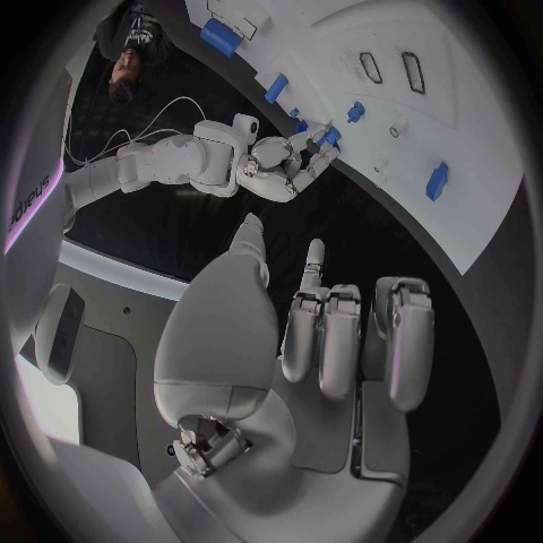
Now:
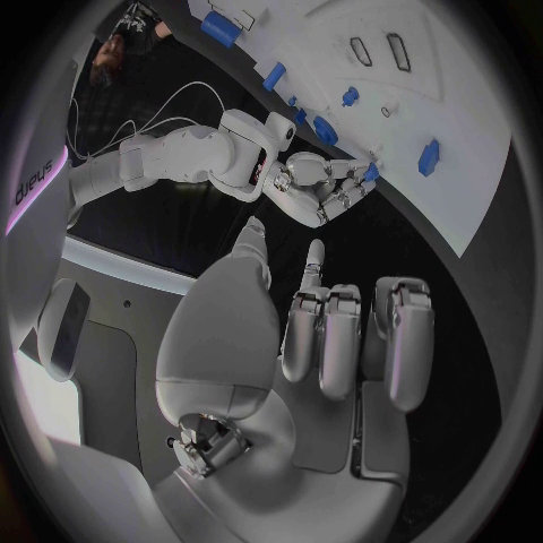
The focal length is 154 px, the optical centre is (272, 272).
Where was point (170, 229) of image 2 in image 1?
[170, 235]
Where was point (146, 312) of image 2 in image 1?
[146, 319]
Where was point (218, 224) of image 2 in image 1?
[218, 231]
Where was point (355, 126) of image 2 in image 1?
[360, 141]
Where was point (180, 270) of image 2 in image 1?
[180, 277]
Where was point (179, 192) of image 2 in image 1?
[179, 199]
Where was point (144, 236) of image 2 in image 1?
[144, 243]
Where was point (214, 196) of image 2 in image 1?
[215, 202]
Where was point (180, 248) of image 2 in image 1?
[180, 255]
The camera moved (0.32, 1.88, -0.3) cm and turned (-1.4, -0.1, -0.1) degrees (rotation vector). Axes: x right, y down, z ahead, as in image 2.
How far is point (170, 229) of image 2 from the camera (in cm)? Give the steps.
Same point in image 1: (170, 235)
Lens distortion: too large to triangulate
Depth ≈ 112.6 cm
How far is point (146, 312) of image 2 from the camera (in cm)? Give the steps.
Same point in image 1: (146, 319)
Lens distortion: too large to triangulate
Depth ≈ 113.2 cm
